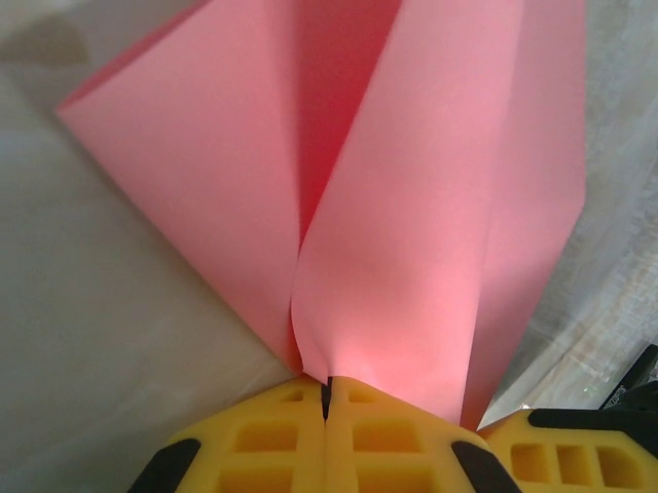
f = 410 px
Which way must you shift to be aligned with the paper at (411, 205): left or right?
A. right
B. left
A
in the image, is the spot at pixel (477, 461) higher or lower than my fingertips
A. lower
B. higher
A
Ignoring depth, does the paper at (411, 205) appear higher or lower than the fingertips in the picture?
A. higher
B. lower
A
